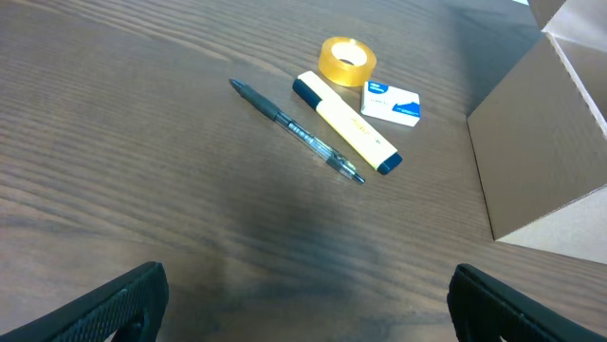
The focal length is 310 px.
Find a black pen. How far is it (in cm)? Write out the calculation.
Pixel: (266, 107)
Endpoints: (231, 79), (364, 182)
Apparent span = √((364 − 231)² + (182 − 79)²) = 168 px
Real span ≈ 14.4 cm
Distance from the camera = focal length × real span / apparent span = 310 × 14.4 / 168 = 26.6 cm
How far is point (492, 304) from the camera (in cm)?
7.5
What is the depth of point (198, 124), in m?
0.241
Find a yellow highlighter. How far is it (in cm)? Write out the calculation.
Pixel: (361, 136)
Endpoints: (299, 75), (394, 167)
Apparent span = √((394 − 299)² + (167 − 75)²) = 132 px
Real span ≈ 11.6 cm
Distance from the camera = focal length × real span / apparent span = 310 × 11.6 / 132 = 27.2 cm
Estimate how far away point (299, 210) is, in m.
0.219
